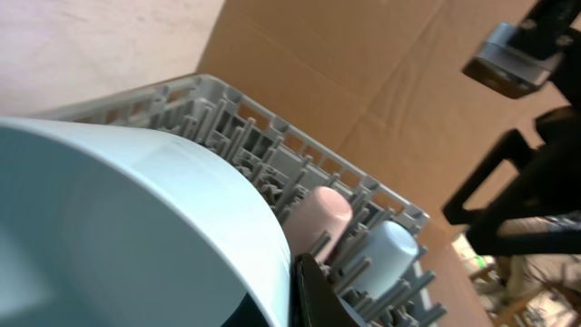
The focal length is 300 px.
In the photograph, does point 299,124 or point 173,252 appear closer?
point 173,252

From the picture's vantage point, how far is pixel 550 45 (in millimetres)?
156

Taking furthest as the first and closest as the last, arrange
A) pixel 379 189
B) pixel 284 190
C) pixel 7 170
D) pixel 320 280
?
pixel 379 189, pixel 284 190, pixel 7 170, pixel 320 280

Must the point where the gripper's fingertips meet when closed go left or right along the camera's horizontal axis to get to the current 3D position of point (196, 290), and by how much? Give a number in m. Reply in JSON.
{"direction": "left", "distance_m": 0.037}

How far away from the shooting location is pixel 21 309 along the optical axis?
0.108 meters

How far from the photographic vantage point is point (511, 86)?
0.183 metres

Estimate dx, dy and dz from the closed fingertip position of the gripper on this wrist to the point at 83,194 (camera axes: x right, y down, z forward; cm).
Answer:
(-8.0, -2.2, 1.8)

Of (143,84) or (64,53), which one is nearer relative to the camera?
(64,53)

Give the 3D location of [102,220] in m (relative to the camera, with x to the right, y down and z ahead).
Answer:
(-0.078, 0.023, 0.120)

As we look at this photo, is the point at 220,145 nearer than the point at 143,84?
Yes

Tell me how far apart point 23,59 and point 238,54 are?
473mm

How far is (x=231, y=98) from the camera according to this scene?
0.519m

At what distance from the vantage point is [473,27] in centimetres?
61.5

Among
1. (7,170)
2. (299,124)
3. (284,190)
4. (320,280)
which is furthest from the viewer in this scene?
(299,124)

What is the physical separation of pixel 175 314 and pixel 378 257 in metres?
0.303

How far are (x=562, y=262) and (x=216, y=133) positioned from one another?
1831mm

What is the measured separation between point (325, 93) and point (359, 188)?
29.3 centimetres

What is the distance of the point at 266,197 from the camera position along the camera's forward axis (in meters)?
0.467

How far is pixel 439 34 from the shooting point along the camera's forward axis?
631mm

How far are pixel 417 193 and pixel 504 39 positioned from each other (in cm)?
68.6

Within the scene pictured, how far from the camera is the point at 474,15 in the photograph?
1.986 ft

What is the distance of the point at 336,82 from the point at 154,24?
1.330 feet

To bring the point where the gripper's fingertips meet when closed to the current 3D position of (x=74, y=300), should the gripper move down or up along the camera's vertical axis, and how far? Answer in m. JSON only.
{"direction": "down", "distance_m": 0.023}

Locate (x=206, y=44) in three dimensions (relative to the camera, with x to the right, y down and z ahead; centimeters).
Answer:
(-21.2, -29.2, 72.3)

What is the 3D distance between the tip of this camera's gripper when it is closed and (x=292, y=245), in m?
0.271

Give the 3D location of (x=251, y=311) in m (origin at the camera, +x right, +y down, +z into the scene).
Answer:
(-0.008, 0.030, 0.059)

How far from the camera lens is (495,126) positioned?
0.690m
